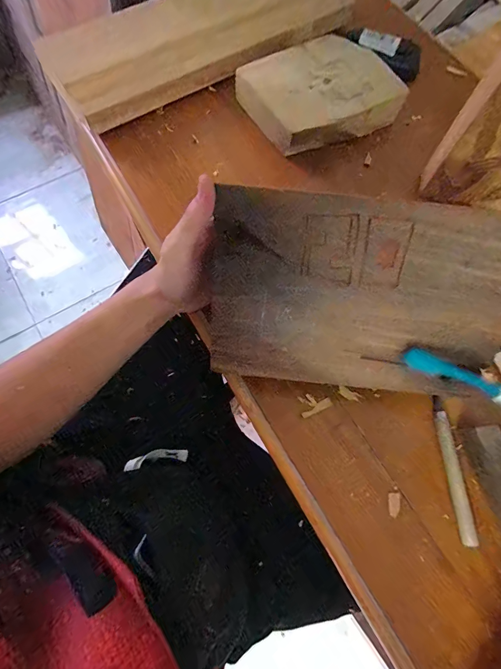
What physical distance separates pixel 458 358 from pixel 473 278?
6.4 cm

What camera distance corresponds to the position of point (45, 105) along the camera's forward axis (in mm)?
1403

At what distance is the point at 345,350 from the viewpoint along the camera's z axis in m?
0.27

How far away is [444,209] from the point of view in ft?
0.76

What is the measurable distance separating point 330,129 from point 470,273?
0.776 feet

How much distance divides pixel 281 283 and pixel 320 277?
0.03 m

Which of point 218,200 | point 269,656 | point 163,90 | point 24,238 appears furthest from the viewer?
point 24,238

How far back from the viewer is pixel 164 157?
47.2cm

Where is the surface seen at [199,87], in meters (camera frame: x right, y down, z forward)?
(-0.063, -0.301, 0.420)

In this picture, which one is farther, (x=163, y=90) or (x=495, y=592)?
(x=163, y=90)

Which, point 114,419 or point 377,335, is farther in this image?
point 114,419

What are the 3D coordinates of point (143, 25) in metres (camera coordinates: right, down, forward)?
(-0.127, -0.366, 0.409)

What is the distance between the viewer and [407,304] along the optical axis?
0.26 meters

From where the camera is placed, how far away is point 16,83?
1.37 m

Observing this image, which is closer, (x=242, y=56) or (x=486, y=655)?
(x=486, y=655)

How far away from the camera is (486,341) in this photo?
10.41 inches

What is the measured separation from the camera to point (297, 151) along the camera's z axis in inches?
15.78

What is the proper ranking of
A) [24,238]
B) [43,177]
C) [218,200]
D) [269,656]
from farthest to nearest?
[24,238] > [43,177] > [269,656] > [218,200]

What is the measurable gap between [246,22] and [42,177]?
1.10m

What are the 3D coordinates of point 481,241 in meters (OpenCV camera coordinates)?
(0.156, -0.063, 0.233)

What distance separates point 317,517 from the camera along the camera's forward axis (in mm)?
288

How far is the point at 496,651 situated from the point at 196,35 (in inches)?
25.89

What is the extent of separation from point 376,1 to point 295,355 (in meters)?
0.50
